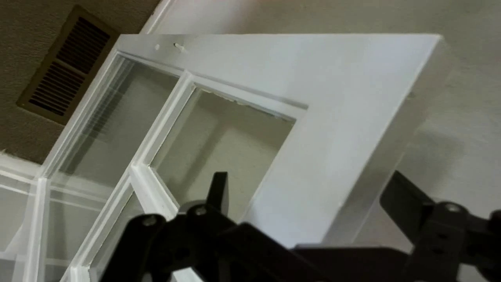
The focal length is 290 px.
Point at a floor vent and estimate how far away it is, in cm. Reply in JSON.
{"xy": [56, 88], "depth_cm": 85.5}
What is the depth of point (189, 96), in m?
0.354
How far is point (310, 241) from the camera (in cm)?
13.8
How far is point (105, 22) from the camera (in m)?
0.866
